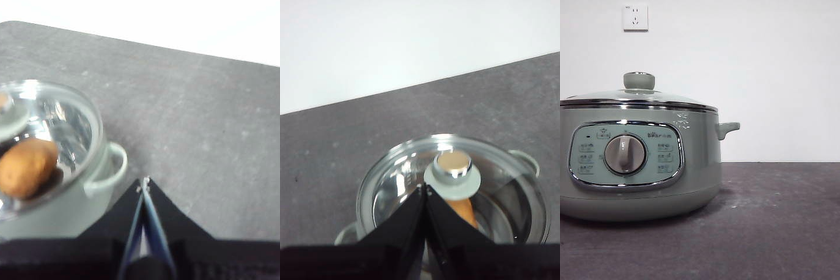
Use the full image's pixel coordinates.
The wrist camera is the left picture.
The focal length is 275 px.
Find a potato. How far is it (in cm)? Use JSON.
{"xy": [26, 167], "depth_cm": 36.1}
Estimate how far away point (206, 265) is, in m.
0.052
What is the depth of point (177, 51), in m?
0.775
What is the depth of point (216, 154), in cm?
50.0
